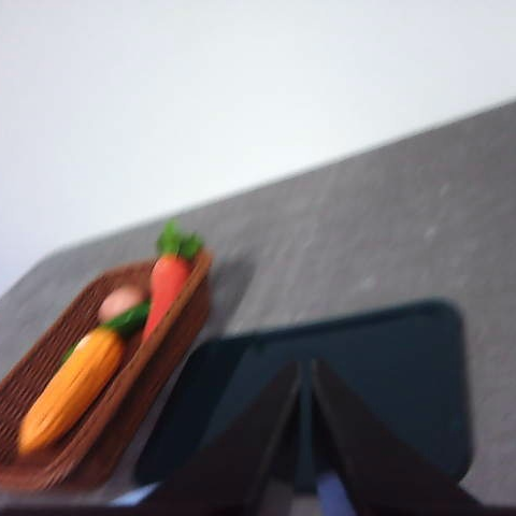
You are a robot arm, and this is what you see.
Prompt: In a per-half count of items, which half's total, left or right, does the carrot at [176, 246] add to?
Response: left

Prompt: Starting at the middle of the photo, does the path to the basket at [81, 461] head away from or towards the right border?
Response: away from

